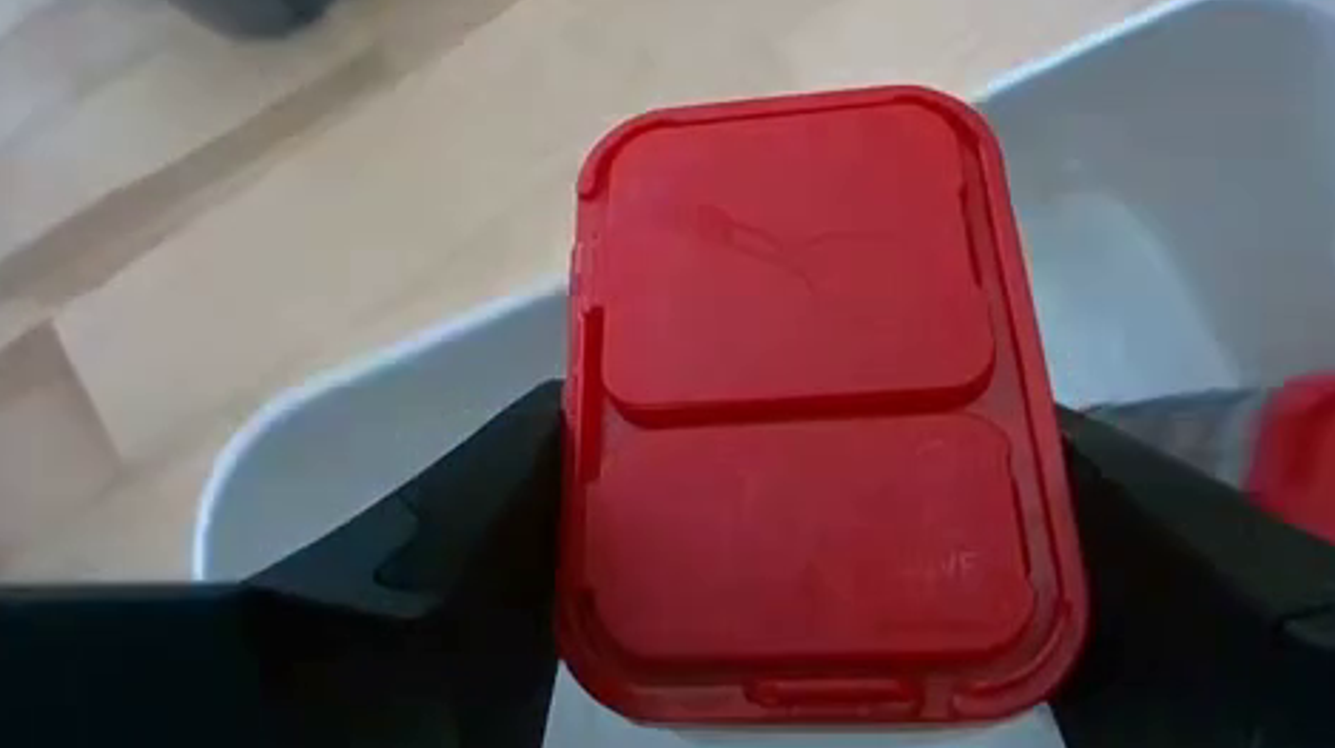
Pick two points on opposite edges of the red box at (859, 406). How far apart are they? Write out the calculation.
Physical size ≈ 4.6 cm
Opposite edges: (565, 406), (1054, 406)
Size in the image = 1054 − 565 = 489 px
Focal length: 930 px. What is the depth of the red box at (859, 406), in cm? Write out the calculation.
Depth = focal length × physical size / size in the image = 930 × 4.6 / 489 = 8.7 cm
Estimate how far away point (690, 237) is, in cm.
9.8
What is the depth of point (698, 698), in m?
0.079
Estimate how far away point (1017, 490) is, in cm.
8.1
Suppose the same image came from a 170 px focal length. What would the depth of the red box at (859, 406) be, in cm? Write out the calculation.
Depth = focal length × physical size / size in the image = 170 × 4.6 / 489 = 1.6 cm
